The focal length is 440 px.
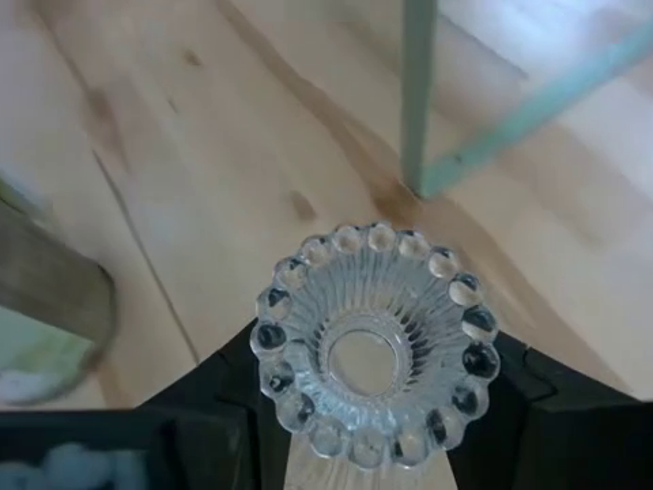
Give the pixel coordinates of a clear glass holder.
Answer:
(366, 346)

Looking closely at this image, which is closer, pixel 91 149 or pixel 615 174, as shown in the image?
pixel 615 174

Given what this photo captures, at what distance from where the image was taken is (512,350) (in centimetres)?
7.5

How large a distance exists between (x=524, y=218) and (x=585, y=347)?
6.4cm

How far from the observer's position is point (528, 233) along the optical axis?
208 mm

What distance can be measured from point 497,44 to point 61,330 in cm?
27.6

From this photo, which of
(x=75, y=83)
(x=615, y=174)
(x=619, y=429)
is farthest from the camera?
(x=75, y=83)

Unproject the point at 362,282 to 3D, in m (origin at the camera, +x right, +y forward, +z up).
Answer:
(0.007, 0.084, -0.007)

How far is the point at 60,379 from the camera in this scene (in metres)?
0.195

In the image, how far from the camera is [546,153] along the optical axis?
0.228m

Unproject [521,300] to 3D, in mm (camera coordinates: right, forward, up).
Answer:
(88, 198, -25)

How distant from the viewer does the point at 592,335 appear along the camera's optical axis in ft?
0.616

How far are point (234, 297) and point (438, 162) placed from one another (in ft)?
0.410

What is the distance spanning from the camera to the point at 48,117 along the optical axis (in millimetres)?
288

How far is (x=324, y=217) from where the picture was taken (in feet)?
0.748

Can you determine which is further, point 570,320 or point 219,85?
point 219,85

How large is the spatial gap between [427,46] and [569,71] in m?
0.147

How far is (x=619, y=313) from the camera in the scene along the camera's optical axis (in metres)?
0.189
